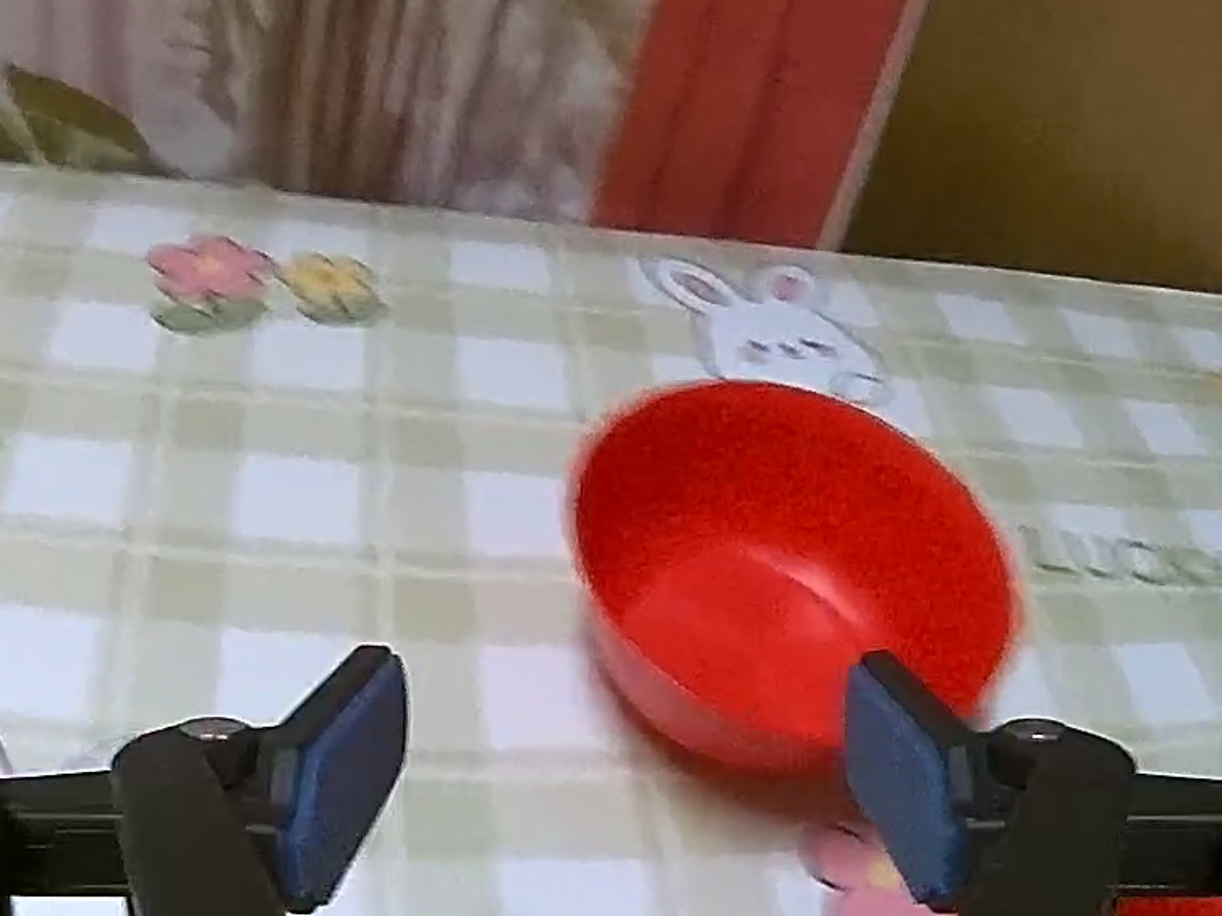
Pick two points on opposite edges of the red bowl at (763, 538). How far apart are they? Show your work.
Physical size ≈ 10.4 cm
Edges: (590, 608), (992, 527)
Apparent size = √((992 − 590)² + (608 − 527)²) = 410 px
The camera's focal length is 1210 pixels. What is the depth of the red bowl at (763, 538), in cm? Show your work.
Depth = focal length × physical size ÷ apparent size = 1210 × 10.4 ÷ 410 = 30.7 cm
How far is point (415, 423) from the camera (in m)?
0.349
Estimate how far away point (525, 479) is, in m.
0.341
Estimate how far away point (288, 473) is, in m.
0.322
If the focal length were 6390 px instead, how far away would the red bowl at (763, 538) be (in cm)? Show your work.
Depth = focal length × physical size ÷ apparent size = 6390 × 10.4 ÷ 410 = 162.1 cm
